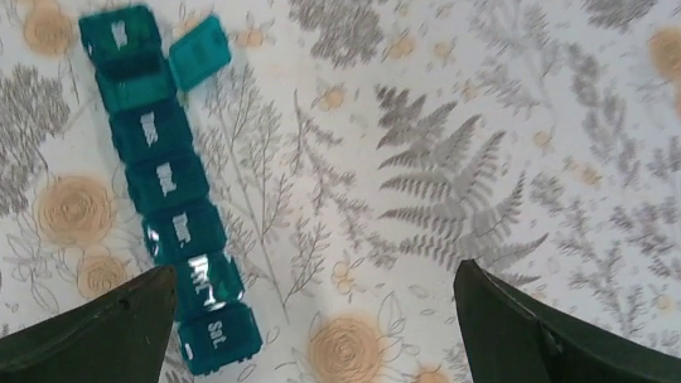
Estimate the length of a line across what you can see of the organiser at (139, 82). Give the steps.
Physical size ≈ 19.7 cm
Edges: (143, 5), (251, 355)
Size in the image = √((251 − 143)² + (355 − 5)²) = 366 px
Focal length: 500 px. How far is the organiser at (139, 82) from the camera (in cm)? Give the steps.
Depth = focal length × physical size / size in the image = 500 × 19.7 / 366 = 26.9 cm
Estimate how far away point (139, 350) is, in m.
0.118
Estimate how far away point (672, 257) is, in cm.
32.9
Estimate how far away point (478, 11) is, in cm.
32.9
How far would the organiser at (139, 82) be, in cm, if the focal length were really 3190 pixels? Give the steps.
Depth = focal length × physical size / size in the image = 3190 × 19.7 / 366 = 171.7 cm
